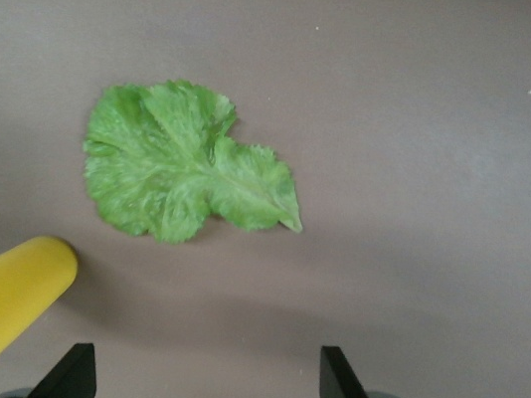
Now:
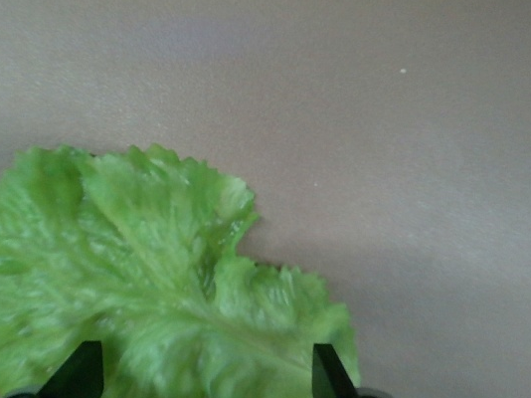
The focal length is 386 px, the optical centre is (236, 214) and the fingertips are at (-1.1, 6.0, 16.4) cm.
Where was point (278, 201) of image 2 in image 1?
[248, 109]
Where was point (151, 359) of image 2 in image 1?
[183, 192]
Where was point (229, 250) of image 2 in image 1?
[221, 136]
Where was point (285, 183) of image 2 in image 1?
[252, 98]
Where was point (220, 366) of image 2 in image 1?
[219, 197]
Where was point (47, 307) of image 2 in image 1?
[127, 171]
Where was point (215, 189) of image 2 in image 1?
[212, 102]
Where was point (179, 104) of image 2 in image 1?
[190, 56]
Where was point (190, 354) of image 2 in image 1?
[203, 191]
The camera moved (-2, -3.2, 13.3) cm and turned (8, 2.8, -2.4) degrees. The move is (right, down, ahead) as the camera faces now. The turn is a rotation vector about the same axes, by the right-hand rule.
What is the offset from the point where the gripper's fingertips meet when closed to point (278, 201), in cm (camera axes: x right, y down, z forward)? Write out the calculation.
Match in image 1: (248, 109)
Lens distortion: small
Without the rotation = (248, 109) rotated by (-8, -2.8, 2.4) degrees = (232, 165)
Parallax in x = 232 − 278 = -46 px
Pixels from centre = 232 − 236 = -4 px
Depth = (focal length × move right − pixels from centre × move ahead) ÷ parallax = (386 × (-2) − (-4) × 13.3) ÷ (-46) = (-772 − (-53.2)) ÷ (-46) = -718.8 ÷ (-46) = 15.6 cm
Right of the camera = (x − centre x) × depth ÷ focal length = (278 − 236) × 15.6 ÷ 386 = 1.7 cm
Down from the camera = (y − centre y) × depth ÷ focal length = (201 − 214) × 15.6 ÷ 386 = -0.5 cm
From the fingertips = (right, down, depth) − fingertips = (1.7, -0.5, 15.6) − (-1.1, 6.0, 16.4) = (2.8, -6.5, -0.8) cm
Between the fingers? no
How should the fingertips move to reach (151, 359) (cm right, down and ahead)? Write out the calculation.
Match in image 1: (183, 192)
Lens distortion: small
Without the rotation = (183, 192) rotated by (-8, -2.8, 2.4) degrees = (163, 243)
Parallax in y = 243 − 359 = -116 px
Pixels from centre = 243 − 214 = 29 px
Depth = (focal length × move down − pixels from centre × move ahead) ÷ parallax = (386 × (-3.2) − 29 × 13.3) ÷ (-116) = (-1235.2 − 385.7) ÷ (-116) = -1620.9 ÷ (-116) = 14.0 cm
Right of the camera = (x − centre x) × depth ÷ focal length = (151 − 236) × 14.0 ÷ 386 = -3.1 cm
Down from the camera = (y − centre y) × depth ÷ focal length = (359 − 214) × 14.0 ÷ 386 = 5.3 cm
From the fingertips = (right, down, depth) − fingertips = (-3.1, 5.3, 14.0) − (-1.1, 6.0, 16.4) = (-2.0, -0.7, -2.4) cm
Between the fingers? maybe
